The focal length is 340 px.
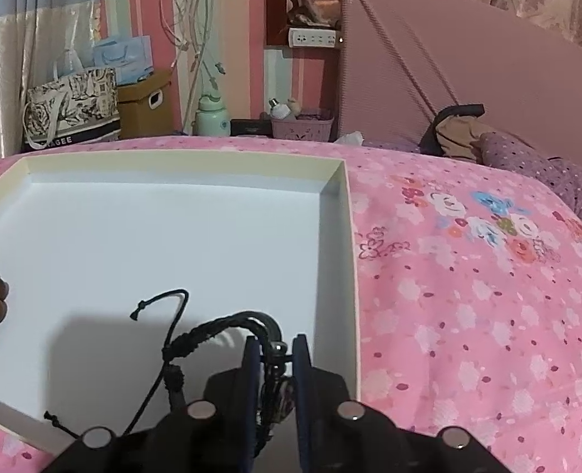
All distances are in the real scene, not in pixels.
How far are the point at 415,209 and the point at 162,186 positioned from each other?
0.693 feet

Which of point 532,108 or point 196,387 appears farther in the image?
point 532,108

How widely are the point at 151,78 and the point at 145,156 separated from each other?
29.78 inches

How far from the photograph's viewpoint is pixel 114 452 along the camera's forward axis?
0.193 ft

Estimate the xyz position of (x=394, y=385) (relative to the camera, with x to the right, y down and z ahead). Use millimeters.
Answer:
(51, 72, 151)

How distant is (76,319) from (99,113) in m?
0.695

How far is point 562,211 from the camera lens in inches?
11.78

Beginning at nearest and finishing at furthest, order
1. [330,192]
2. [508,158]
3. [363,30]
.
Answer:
1. [330,192]
2. [508,158]
3. [363,30]

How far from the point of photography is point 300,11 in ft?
2.935

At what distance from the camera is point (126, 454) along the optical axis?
6.3 centimetres

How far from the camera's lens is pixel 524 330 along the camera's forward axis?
17.4 cm

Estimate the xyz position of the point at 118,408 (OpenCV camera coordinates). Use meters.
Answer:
(-0.083, 0.083, 0.136)

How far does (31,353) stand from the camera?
15.0 centimetres

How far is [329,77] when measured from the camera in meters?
1.018

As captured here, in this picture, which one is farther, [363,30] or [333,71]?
[333,71]

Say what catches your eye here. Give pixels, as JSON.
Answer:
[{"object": "black cord", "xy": [212, 327]}]

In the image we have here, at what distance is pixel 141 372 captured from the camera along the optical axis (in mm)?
153

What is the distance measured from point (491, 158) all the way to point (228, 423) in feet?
2.969
